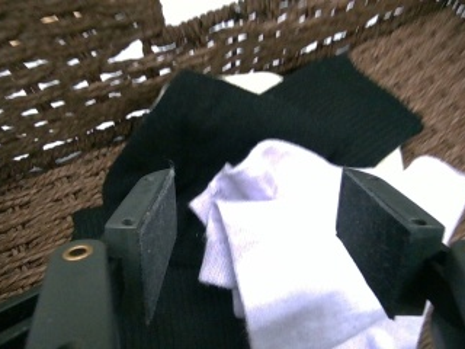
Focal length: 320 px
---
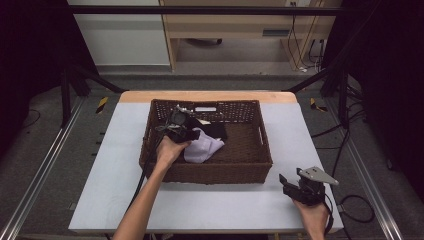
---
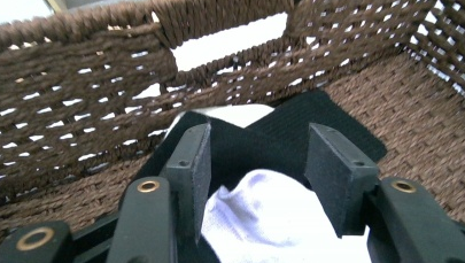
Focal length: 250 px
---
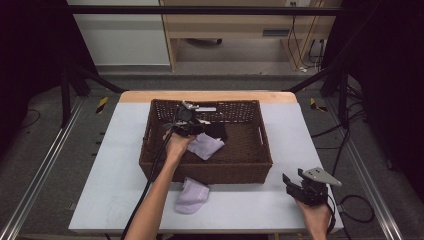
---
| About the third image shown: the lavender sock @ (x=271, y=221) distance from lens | 0.13 m |
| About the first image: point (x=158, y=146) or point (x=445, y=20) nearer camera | point (x=158, y=146) |
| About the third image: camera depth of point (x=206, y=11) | 0.13 m |
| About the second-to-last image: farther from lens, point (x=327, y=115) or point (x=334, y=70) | point (x=334, y=70) |
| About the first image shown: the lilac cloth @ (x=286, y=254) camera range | 0.12 m |
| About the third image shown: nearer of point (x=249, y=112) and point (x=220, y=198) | point (x=220, y=198) |
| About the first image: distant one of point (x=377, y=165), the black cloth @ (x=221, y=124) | point (x=377, y=165) |
